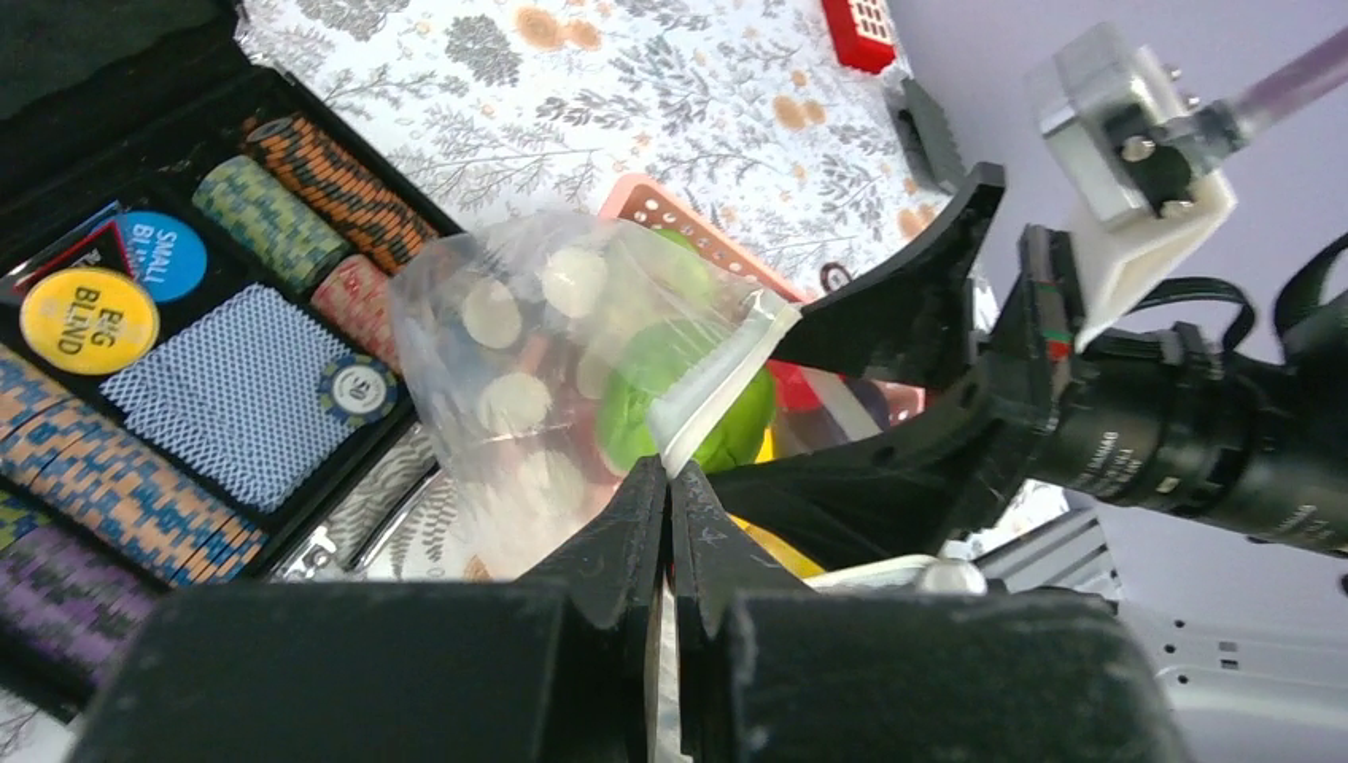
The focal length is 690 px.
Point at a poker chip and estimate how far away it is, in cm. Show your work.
Pixel: (358, 385)
Edges: (357, 355), (357, 426)
Span in pixels = 426 - 355 = 71 px
True span ≈ 4.0 cm
Depth = focal length · true span / span in pixels = 690 · 4.0 / 71 = 38.9 cm
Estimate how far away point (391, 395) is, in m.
0.379
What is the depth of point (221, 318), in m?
0.345
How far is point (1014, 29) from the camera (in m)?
0.768
